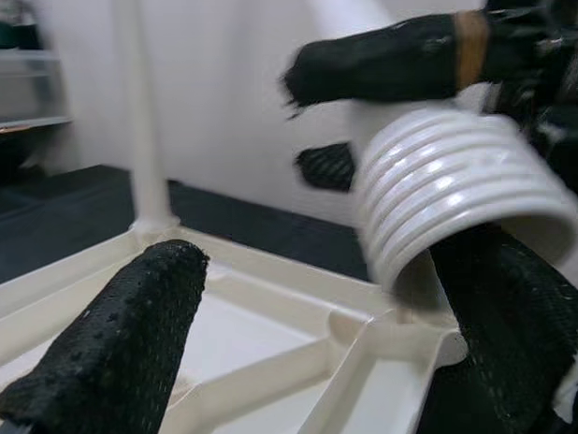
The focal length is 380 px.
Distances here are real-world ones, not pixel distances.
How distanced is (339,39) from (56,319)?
33.2cm

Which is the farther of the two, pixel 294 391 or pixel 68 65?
pixel 68 65

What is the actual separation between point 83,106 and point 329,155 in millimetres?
831

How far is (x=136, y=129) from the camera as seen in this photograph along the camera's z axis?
425 mm

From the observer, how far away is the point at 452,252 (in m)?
0.083

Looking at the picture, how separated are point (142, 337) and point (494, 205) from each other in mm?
73

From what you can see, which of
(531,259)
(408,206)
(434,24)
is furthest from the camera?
(434,24)

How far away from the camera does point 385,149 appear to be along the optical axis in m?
0.104

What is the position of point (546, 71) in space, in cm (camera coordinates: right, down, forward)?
(8.0, -4.5, 11.5)

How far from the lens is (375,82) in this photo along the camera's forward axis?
4.57 inches

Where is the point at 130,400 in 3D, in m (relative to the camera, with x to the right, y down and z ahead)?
(-0.026, 0.031, 0.063)

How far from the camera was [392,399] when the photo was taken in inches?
9.96

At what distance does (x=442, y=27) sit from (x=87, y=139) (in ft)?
2.961

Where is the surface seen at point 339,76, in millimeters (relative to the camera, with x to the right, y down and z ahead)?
(16, -45, 119)

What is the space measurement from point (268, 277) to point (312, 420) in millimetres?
178

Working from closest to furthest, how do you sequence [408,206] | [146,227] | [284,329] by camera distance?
[408,206] → [284,329] → [146,227]

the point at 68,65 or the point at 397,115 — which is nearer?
the point at 397,115

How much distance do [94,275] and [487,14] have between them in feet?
1.224

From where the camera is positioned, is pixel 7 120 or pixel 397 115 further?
pixel 7 120

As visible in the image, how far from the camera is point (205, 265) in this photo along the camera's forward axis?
0.342 ft

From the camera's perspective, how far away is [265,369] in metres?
0.264

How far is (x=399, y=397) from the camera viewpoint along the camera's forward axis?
9.98 inches

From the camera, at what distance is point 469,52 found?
0.110 m
